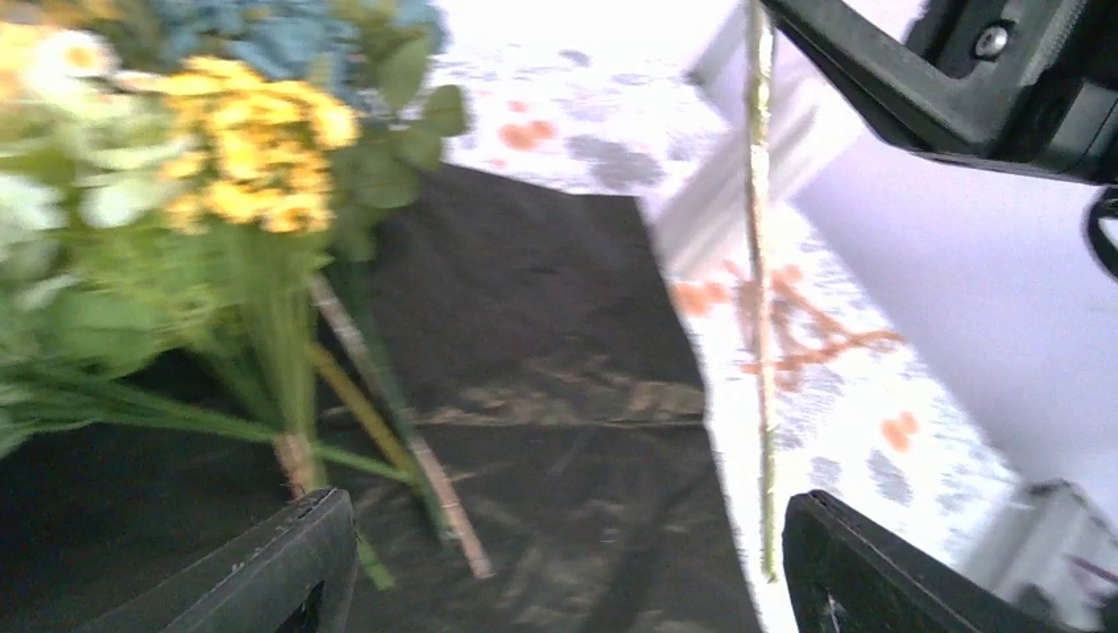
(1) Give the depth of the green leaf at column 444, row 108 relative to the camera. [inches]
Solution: about 16.0 inches
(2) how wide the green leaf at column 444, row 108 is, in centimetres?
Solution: about 3.2 centimetres
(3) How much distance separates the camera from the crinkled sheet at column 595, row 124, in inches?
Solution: about 26.0 inches
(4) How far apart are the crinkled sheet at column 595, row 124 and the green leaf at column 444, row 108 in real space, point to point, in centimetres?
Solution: about 29.1 centimetres
